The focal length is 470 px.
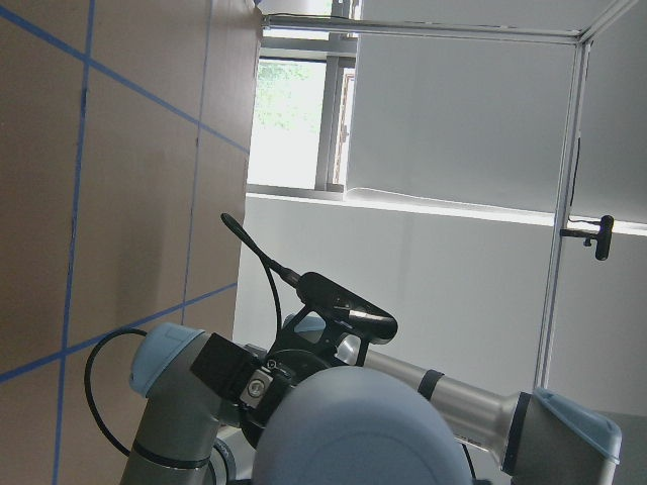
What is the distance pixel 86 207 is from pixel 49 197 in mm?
79

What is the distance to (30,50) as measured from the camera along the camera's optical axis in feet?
1.722

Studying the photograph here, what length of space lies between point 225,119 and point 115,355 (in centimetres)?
64.3

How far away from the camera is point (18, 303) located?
0.555m

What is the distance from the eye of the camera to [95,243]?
693mm

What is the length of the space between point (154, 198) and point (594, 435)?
77.2 centimetres

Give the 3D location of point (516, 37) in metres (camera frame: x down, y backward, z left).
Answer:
(-0.594, -1.346, -0.553)

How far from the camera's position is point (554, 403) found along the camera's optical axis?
2.047 ft

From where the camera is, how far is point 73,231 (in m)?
0.638

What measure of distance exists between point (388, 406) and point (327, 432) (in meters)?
0.036

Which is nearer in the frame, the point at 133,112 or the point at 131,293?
the point at 133,112

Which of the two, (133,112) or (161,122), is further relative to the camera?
(161,122)

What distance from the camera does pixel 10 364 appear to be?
552mm

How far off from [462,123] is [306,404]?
2.356m

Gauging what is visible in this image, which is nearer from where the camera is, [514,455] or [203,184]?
[514,455]

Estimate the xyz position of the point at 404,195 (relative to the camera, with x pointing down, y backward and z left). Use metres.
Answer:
(-0.256, -2.451, -0.425)

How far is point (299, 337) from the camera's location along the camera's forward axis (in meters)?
0.399

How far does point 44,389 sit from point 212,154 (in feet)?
2.147

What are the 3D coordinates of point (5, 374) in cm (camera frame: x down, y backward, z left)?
(15.2, -54.6, 37.2)

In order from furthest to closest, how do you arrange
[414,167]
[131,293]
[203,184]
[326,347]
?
1. [414,167]
2. [203,184]
3. [131,293]
4. [326,347]

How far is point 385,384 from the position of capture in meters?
0.271

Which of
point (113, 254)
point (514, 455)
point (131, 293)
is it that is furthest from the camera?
point (131, 293)

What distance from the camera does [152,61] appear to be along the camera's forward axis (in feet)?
2.594
